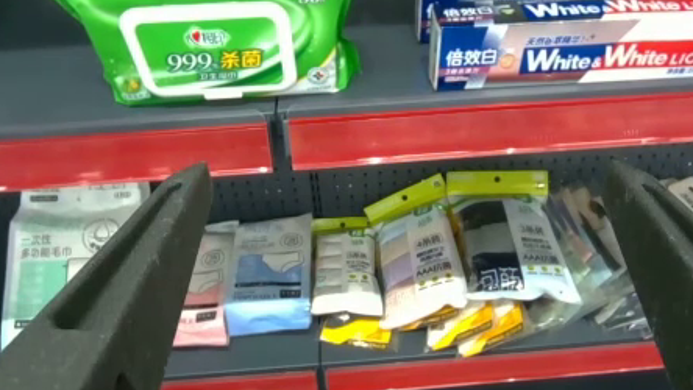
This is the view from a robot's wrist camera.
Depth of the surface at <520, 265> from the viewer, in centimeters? Measured from the camera, the surface at <520, 265> is 65.7 cm away.
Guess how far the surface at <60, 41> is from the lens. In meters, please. From the viewpoint of this photo, the surface at <60, 41> is 0.511 m away.
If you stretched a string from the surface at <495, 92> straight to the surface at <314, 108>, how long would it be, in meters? A string stretched from the surface at <495, 92> to the surface at <314, 108> would measure 0.146 m.
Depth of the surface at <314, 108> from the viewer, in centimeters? The distance between the lens and the surface at <314, 108> is 39.8 cm.
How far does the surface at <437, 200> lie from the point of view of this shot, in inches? The range from the camera to the surface at <437, 200> is 30.7 in.
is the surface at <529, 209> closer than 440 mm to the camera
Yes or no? No.
